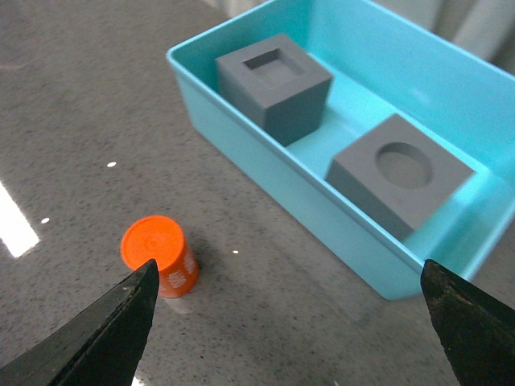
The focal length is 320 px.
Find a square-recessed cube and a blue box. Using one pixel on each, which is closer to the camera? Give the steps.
Square-recessed cube: pixel (269, 78), depth ~ 34.7 cm
Blue box: pixel (390, 67), depth ~ 40.0 cm
Depths: 34.7 < 40.0
Closer to the camera: square-recessed cube
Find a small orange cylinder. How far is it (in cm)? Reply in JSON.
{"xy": [156, 237], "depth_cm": 23.8}
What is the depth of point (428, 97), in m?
0.386
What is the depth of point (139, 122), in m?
0.402
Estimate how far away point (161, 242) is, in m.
0.235
